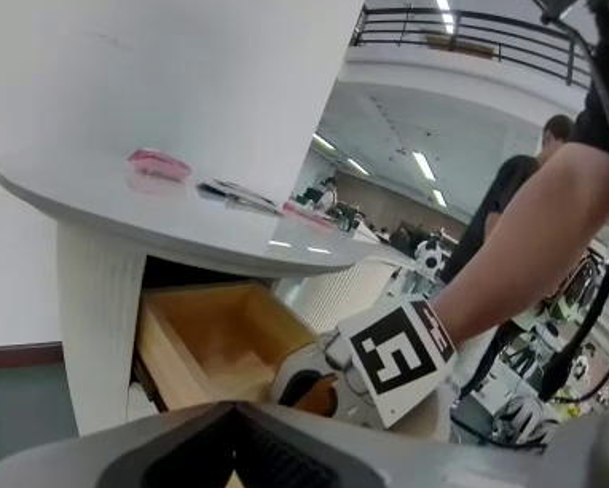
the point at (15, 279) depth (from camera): 14.6 in
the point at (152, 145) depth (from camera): 22.3 in
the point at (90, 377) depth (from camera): 10.1 in
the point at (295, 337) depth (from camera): 15.0 in
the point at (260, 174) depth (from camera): 35.8 in
